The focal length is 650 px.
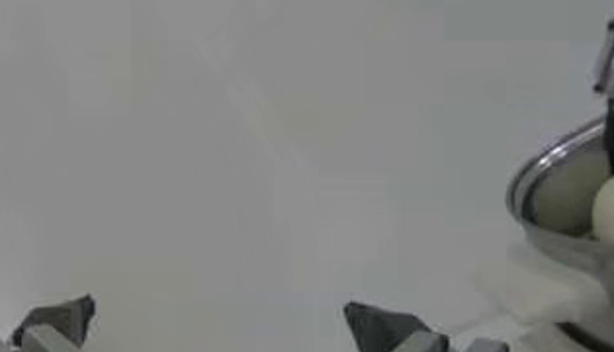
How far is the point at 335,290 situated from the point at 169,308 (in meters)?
0.191

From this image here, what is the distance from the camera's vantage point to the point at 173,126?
694mm

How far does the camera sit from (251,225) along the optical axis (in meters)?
0.722

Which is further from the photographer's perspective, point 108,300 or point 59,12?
point 108,300

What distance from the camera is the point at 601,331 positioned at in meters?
0.389

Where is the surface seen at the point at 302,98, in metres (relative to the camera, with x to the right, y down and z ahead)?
(-0.008, -0.083, 0.699)

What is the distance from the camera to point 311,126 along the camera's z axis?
0.705 meters

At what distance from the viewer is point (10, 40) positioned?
0.661 m

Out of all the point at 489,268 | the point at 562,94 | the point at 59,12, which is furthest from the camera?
the point at 562,94

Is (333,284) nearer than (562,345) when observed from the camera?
No

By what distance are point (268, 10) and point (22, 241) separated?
1.253ft

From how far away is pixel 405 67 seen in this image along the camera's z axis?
70.0 centimetres

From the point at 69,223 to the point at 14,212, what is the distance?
0.214ft

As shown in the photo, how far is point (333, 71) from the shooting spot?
2.281ft

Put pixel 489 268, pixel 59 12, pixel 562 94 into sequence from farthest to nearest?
pixel 562 94
pixel 59 12
pixel 489 268

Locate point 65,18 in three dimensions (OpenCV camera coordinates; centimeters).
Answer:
(-26.2, -17.1, 66.2)

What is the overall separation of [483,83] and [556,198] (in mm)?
232

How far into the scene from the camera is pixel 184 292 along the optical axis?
73.2 cm

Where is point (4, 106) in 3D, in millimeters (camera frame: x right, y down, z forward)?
(-338, -77, 674)

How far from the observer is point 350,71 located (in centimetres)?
69.6

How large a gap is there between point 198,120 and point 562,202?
14.35 inches

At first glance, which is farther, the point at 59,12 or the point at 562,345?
the point at 59,12

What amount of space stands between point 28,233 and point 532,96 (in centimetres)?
57.1
